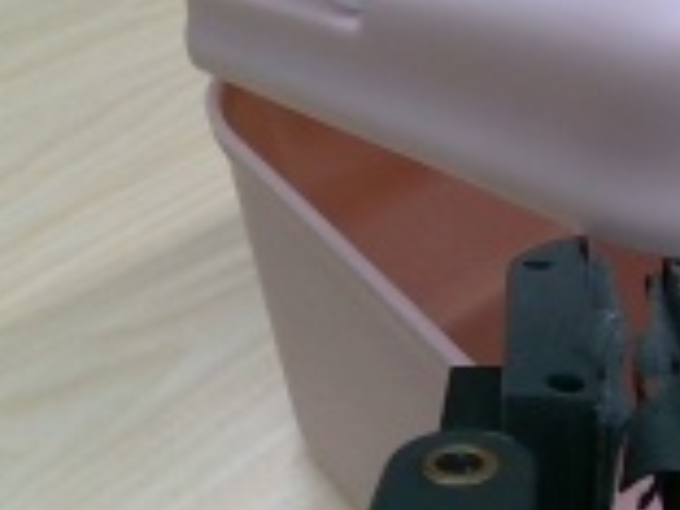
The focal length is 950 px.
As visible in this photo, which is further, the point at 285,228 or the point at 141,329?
the point at 141,329

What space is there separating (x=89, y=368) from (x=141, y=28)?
0.191 m

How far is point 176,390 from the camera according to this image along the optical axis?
31.2cm

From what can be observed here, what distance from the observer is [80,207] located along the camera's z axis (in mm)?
374

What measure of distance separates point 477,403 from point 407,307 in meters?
0.074

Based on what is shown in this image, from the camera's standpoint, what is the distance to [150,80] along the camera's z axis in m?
0.426

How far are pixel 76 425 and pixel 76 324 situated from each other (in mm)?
41

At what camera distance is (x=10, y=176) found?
0.389 meters

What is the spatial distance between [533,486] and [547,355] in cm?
1.8

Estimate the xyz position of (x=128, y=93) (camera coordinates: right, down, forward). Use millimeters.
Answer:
(-84, -66, 420)

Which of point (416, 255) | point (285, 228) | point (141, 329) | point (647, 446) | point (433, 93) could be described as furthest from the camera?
point (141, 329)

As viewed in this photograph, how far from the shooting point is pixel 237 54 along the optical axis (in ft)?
0.619

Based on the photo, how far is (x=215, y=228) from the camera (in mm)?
361

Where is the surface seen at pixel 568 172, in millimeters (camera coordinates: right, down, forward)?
(26, -9, 103)

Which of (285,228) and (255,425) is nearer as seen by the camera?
(285,228)

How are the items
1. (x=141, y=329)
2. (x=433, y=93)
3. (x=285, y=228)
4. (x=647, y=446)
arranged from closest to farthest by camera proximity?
1. (x=647, y=446)
2. (x=433, y=93)
3. (x=285, y=228)
4. (x=141, y=329)

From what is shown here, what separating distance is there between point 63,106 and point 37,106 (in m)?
0.010

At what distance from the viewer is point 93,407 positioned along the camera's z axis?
0.310m

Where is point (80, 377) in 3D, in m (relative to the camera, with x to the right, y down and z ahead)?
(-0.079, 0.039, 0.320)

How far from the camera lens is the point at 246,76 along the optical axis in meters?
0.190

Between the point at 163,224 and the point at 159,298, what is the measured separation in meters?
0.036

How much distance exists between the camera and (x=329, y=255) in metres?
0.178
